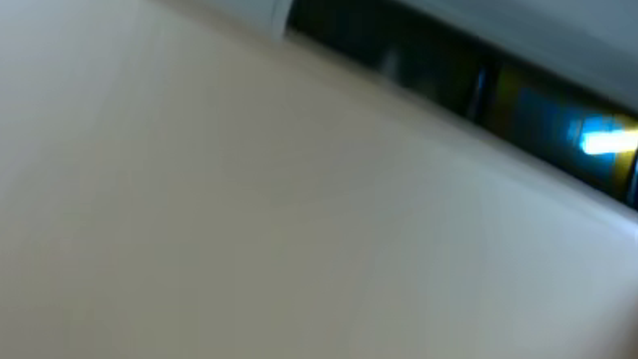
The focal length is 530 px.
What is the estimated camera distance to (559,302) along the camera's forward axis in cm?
91.0

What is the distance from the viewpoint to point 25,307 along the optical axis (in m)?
0.58

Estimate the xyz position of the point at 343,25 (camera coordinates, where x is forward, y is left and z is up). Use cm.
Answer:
(218.3, -9.1, 61.2)

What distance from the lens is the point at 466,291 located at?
843mm

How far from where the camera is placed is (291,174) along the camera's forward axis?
0.77 meters

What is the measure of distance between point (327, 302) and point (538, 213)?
42.4 centimetres

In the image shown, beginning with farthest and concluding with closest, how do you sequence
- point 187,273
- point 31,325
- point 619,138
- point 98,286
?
point 619,138 > point 187,273 > point 98,286 > point 31,325

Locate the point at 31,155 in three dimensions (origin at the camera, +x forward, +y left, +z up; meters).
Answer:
(0.627, 0.356, 0.031)

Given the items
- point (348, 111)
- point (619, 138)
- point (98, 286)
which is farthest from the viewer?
point (619, 138)

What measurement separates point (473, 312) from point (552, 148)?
187.8 centimetres

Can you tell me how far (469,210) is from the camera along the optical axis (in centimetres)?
87.8

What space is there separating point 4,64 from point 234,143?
31.0 cm

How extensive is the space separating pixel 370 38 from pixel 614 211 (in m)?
1.42

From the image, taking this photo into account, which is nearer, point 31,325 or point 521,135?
point 31,325

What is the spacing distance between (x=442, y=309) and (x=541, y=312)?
0.19 meters

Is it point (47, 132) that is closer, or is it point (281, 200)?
point (47, 132)

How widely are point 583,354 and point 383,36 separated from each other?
5.337 feet

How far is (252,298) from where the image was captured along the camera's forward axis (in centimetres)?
69.9

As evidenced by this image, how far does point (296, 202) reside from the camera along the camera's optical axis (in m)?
0.76

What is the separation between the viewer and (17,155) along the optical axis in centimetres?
62.0

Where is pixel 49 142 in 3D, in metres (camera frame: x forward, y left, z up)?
(0.640, 0.339, 0.047)

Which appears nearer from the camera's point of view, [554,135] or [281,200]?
[281,200]

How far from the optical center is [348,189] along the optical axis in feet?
2.62
